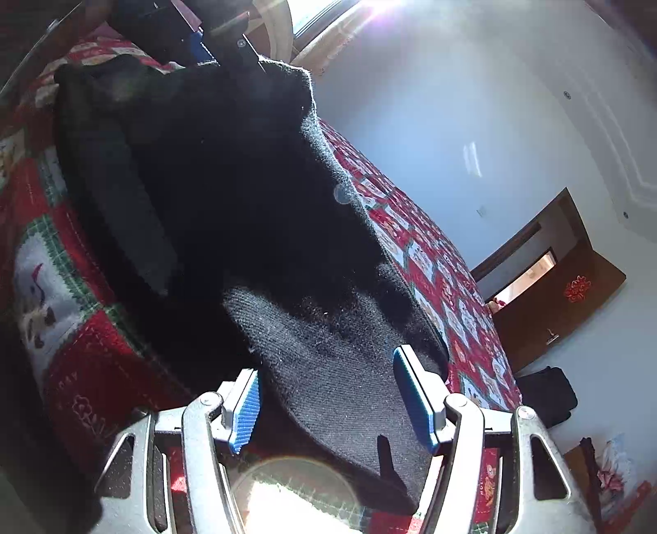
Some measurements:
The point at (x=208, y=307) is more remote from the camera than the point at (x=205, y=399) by 39 millimetres.
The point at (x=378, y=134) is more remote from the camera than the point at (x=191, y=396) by 1949 millimetres.
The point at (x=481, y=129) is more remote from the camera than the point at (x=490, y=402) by 1467 millimetres.
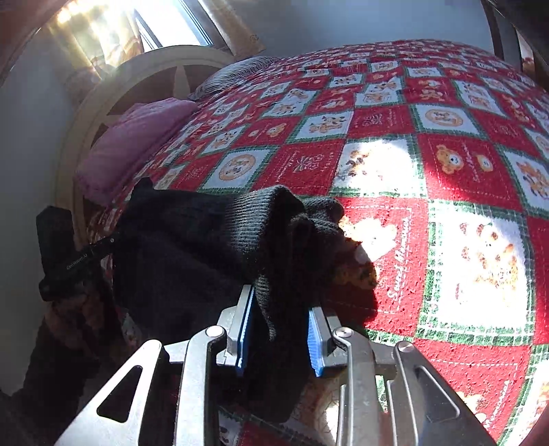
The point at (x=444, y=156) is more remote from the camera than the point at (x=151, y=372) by 90 millimetres.
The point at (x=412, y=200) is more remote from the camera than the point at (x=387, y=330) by 36 millimetres.
